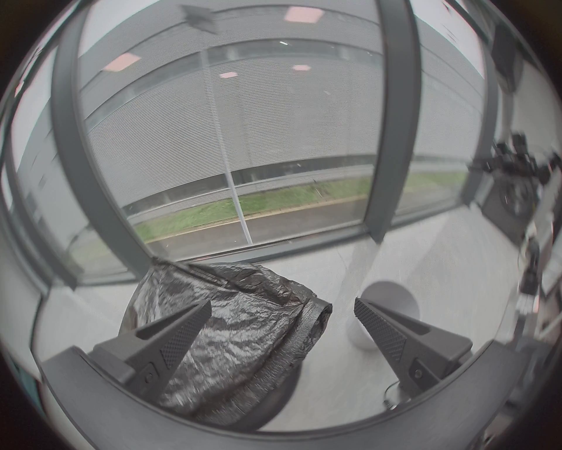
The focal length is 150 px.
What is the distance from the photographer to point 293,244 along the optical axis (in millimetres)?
859

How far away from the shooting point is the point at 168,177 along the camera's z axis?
0.515 metres

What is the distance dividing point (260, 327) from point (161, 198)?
676 mm

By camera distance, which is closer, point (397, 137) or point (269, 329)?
point (269, 329)

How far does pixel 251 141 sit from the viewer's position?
1.713 ft

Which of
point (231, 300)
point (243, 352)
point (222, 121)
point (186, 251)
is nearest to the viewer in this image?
point (243, 352)

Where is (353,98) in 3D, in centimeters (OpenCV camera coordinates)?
(29.2, -51.5, 47.0)

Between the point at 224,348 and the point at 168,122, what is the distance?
665 mm

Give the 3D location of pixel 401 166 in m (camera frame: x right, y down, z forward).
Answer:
(0.526, -0.257, 0.533)

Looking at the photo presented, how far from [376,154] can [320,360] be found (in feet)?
3.104

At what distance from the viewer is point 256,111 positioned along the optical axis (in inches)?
17.99

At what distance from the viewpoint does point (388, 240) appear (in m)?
0.862

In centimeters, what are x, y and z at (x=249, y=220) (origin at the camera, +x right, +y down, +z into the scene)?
(-16.1, -2.4, 75.0)

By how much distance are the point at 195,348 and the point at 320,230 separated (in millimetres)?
844

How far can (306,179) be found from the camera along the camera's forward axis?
679 millimetres

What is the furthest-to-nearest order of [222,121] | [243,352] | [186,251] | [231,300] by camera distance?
[186,251] > [222,121] > [231,300] > [243,352]

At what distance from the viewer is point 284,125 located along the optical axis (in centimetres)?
51.0

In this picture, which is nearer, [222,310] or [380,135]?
[222,310]

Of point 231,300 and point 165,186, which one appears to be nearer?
point 231,300

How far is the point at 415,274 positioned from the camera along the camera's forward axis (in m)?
0.647

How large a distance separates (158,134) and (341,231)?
1.035 metres

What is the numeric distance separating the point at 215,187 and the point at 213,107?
1.021 ft

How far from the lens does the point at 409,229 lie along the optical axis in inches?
35.73
